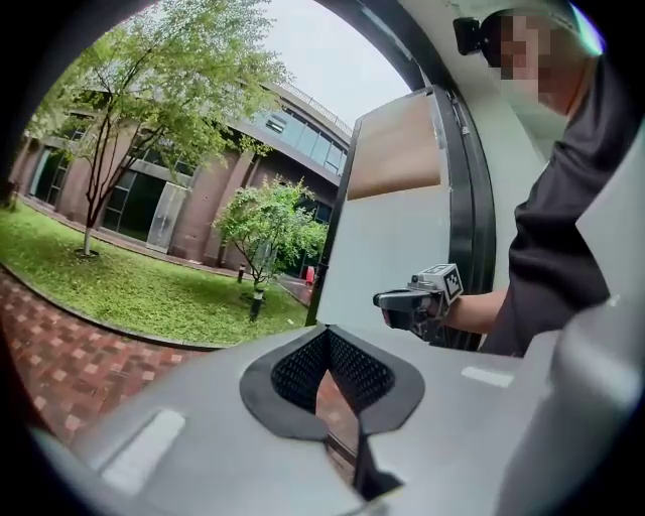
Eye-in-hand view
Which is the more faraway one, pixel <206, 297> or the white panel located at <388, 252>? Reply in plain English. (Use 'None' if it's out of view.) pixel <206, 297>
